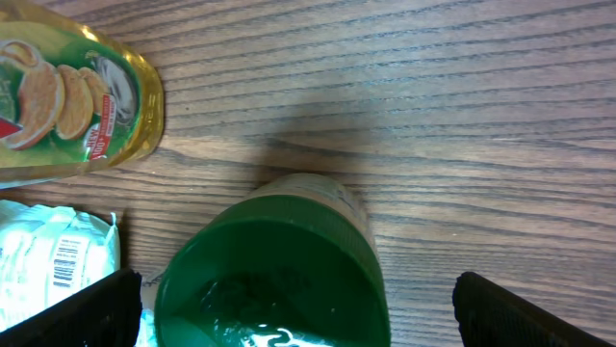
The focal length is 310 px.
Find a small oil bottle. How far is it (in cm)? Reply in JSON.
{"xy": [67, 96], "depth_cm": 10.7}
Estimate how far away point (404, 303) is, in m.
0.164
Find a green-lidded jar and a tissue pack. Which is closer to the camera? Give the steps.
Green-lidded jar: pixel (274, 280), depth ≈ 8.1 cm
Tissue pack: pixel (53, 254), depth ≈ 15.8 cm
Compare the depths: 8.1 < 15.8
Closer: green-lidded jar
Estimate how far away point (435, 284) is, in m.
0.161
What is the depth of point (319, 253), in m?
0.079
